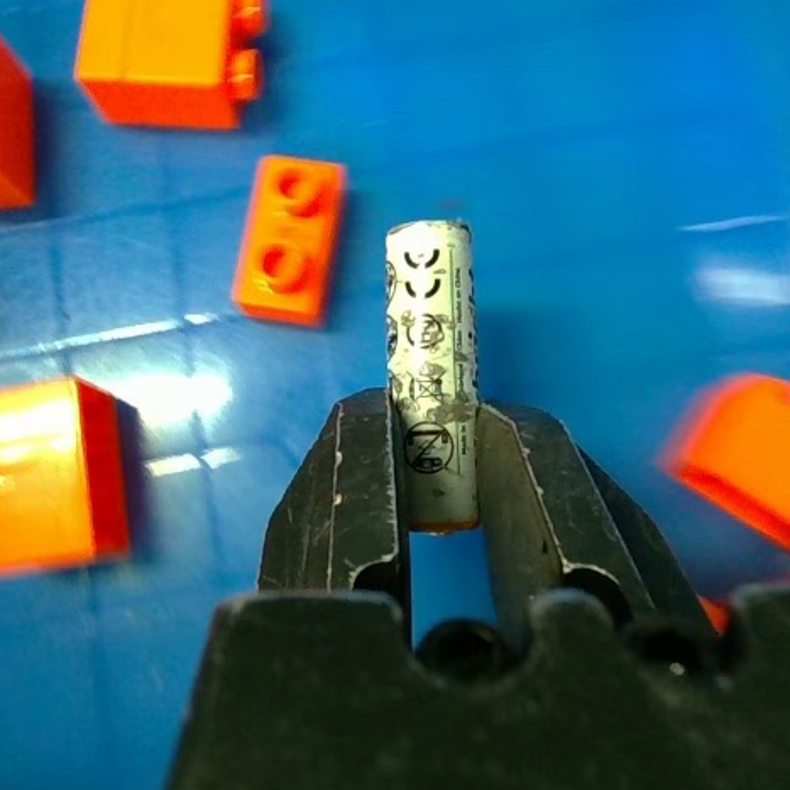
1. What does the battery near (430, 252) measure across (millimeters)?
14 millimeters
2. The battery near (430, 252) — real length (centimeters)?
5.1 centimeters
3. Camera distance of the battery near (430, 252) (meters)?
0.109 meters
